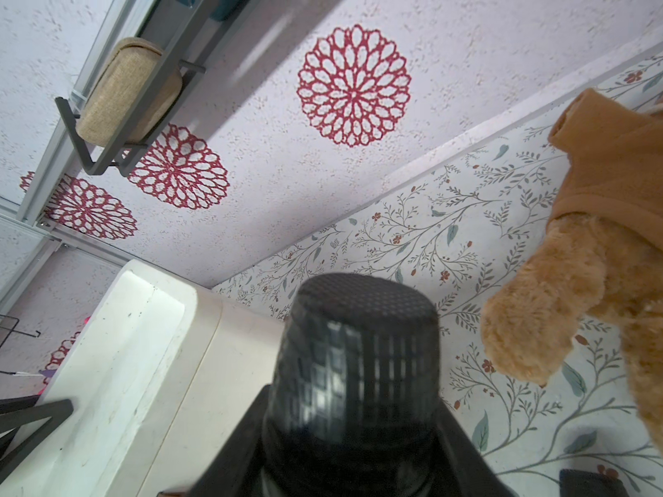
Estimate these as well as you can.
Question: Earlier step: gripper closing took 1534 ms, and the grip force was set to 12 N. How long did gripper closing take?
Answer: Gripper closing took 1534 ms.

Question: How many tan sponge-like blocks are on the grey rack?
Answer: One

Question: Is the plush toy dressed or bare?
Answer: Dressed

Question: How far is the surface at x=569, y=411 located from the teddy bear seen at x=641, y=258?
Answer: 13.4 cm

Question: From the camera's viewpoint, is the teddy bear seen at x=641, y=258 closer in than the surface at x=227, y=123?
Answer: yes

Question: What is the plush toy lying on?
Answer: A white surface with a leafy floral pattern

